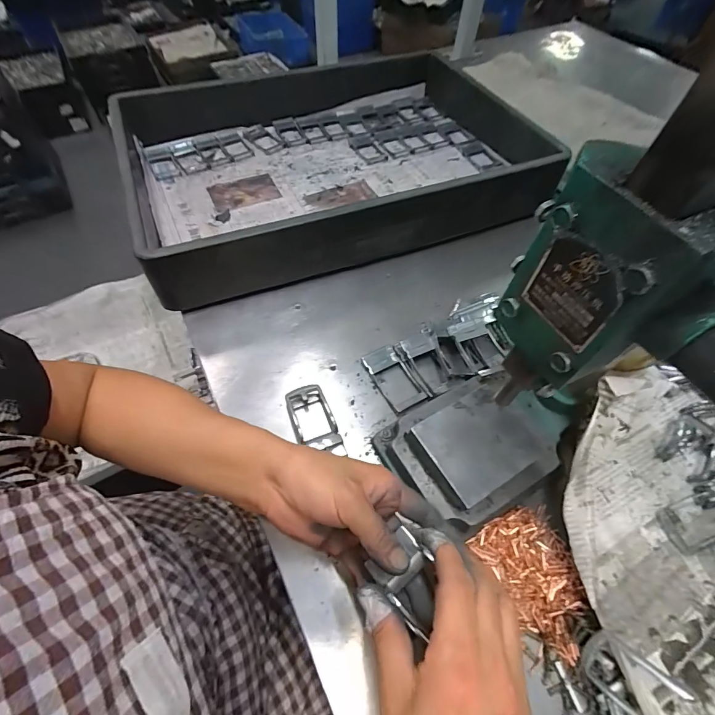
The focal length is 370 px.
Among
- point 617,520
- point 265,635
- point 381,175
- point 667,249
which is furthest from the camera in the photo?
point 381,175

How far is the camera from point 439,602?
0.185 metres

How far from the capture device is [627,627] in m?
0.262

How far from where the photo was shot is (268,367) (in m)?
0.385

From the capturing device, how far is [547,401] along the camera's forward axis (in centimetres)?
33.7

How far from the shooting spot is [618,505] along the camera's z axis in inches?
12.53

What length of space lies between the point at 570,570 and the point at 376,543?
17.4cm

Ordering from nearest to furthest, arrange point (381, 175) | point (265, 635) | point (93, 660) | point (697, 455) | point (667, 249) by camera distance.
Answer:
point (667, 249)
point (93, 660)
point (697, 455)
point (265, 635)
point (381, 175)

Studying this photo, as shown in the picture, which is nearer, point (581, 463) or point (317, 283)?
point (581, 463)

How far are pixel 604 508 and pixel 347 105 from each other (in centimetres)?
69.5

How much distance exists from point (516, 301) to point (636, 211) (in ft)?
0.219

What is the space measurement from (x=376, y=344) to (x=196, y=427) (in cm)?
19.7

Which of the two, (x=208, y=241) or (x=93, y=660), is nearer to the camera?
(x=93, y=660)

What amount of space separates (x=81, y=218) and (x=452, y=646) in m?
2.123

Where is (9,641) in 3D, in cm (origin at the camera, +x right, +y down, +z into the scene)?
(-14.3, 11.7, 15.3)

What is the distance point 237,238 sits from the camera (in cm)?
36.7

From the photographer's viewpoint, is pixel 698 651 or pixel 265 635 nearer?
pixel 698 651

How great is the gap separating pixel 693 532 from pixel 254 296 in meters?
0.473

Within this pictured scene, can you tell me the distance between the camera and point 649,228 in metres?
0.125

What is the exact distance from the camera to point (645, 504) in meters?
0.321

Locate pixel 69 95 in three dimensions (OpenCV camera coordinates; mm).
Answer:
(-1308, -1190, 1685)

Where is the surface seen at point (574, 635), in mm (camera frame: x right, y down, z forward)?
(154, 197, 264)

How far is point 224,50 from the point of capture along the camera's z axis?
75.19 inches
